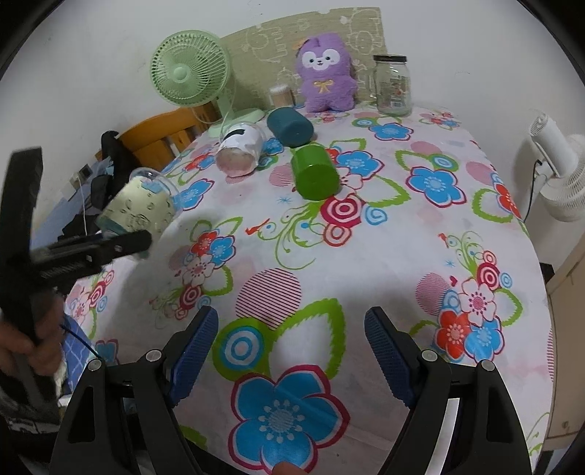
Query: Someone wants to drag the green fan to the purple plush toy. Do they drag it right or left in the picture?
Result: right
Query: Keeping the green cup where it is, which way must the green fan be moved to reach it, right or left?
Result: right
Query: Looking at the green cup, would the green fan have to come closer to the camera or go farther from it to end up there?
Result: closer
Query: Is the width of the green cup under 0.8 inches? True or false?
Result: false
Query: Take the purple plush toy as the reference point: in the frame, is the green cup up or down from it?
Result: down
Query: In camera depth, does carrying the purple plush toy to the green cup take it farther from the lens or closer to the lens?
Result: closer
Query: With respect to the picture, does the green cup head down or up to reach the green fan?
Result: up
